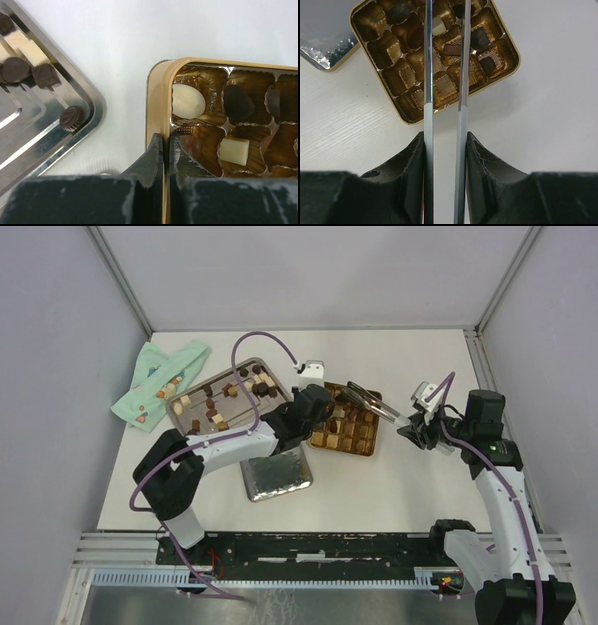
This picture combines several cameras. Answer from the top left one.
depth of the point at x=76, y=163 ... 26.8cm
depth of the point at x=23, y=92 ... 28.9cm
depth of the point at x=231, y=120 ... 18.7cm
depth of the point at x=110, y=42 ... 30.8cm
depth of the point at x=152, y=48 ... 30.6cm
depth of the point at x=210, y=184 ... 3.2cm
